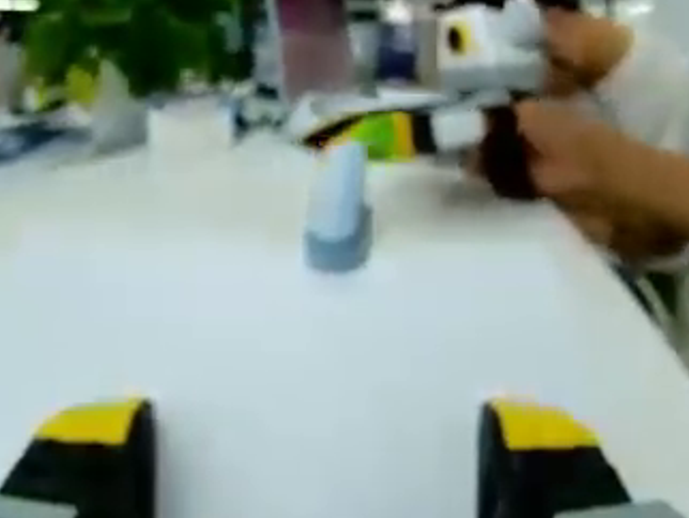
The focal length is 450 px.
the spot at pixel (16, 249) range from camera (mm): 221
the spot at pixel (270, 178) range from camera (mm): 375
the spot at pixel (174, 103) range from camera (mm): 460
